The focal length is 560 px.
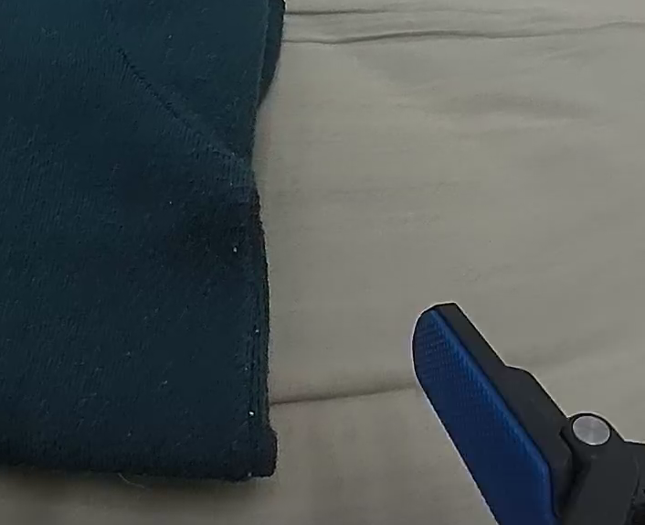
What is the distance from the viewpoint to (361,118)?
0.736 feet

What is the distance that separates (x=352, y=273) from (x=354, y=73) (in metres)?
0.092

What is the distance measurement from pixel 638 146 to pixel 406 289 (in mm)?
145

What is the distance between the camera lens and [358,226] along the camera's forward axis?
0.672 ft

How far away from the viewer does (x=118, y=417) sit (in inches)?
5.42

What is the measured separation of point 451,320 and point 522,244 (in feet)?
0.367

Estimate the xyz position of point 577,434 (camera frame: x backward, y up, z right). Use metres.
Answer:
(-0.084, -0.030, 0.044)

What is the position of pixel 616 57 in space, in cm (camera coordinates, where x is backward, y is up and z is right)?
(-26.2, 9.7, 16.6)

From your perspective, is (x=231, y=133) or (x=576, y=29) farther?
(x=576, y=29)

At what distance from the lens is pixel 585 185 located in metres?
0.227

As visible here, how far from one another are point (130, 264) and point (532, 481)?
0.121 meters

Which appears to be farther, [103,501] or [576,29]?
[576,29]

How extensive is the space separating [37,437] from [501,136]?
0.206 meters

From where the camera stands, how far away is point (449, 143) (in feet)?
0.740

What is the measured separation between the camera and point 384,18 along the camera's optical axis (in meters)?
0.248

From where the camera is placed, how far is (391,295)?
19.6cm

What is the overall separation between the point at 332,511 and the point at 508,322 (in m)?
0.089

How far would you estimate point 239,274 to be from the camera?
15.9cm

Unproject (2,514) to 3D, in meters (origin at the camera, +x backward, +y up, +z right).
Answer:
(-0.145, -0.086, -0.093)

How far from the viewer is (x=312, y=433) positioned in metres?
0.174
